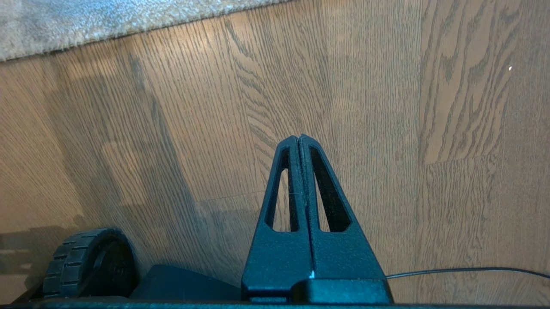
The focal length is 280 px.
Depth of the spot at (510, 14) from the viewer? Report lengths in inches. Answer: Looks like 14.0 in.
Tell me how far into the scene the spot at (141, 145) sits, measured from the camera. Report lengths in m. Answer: Roughly 0.432 m from the viewpoint.
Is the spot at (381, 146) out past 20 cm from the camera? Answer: yes
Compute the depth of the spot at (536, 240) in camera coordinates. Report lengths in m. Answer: 0.510 m.
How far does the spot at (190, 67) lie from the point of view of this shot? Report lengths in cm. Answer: Maybe 38.3 cm.
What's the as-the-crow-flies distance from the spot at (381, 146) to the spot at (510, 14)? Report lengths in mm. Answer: I get 229 mm.
